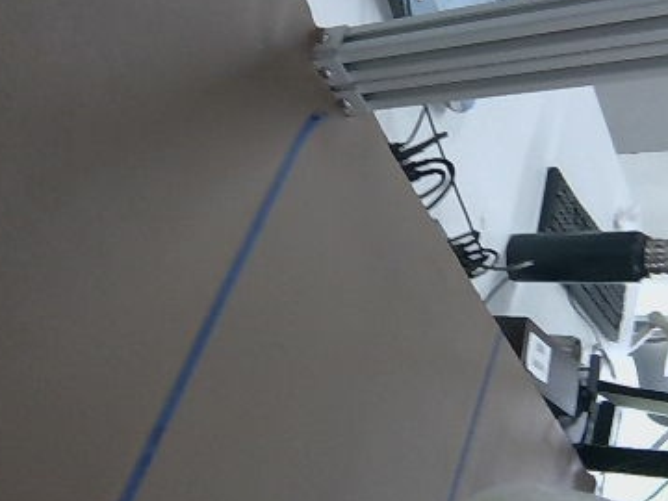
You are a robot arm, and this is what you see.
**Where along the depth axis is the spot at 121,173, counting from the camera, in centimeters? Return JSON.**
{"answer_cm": 48.7}

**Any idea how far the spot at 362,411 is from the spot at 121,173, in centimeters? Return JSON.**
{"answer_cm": 30.6}

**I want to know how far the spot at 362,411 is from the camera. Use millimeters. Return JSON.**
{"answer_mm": 696}

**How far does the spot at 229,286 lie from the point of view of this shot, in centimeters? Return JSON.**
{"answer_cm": 56.1}

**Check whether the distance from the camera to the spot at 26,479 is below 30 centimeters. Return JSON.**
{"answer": false}

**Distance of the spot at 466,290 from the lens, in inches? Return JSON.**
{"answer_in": 33.9}

